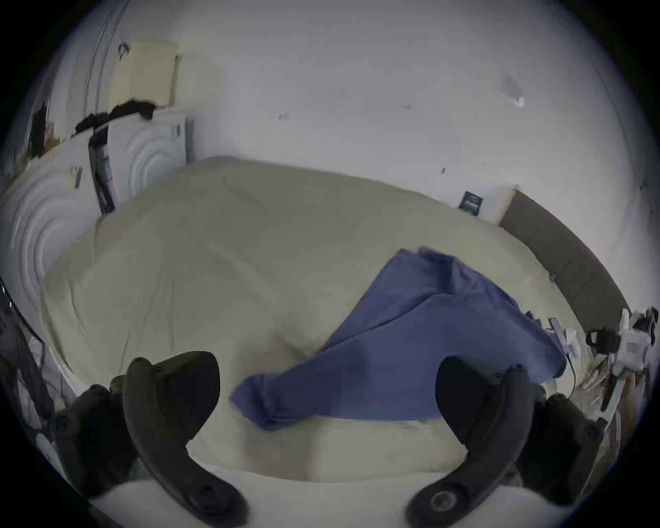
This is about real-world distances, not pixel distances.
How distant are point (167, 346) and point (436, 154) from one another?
1.35 meters

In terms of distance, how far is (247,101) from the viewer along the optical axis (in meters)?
0.78

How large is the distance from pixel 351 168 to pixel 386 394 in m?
1.09

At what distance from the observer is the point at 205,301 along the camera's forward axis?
276mm

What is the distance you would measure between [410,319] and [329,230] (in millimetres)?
302

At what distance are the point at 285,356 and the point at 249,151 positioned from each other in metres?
1.17

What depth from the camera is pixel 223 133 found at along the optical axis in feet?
2.94

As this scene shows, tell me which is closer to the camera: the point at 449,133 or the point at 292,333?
the point at 292,333

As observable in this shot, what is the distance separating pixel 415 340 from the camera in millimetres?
297

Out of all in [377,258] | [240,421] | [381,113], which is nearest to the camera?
[240,421]

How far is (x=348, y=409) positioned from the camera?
0.657ft

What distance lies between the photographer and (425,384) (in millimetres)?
239

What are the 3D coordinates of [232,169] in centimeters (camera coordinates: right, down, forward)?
(-47.3, -46.1, 79.1)

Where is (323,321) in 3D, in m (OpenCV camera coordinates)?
(-0.011, 0.090, 0.301)

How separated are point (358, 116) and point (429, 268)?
2.931ft

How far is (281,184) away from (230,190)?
8.00 inches

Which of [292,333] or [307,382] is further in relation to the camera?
[292,333]

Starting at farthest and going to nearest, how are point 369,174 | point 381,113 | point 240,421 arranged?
1. point 369,174
2. point 381,113
3. point 240,421

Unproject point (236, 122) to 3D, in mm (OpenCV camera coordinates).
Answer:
(-550, -837, 858)

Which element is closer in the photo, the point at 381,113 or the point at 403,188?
the point at 381,113

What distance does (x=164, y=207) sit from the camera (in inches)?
17.65

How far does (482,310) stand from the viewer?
36.4cm

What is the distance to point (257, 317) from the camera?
0.28 meters
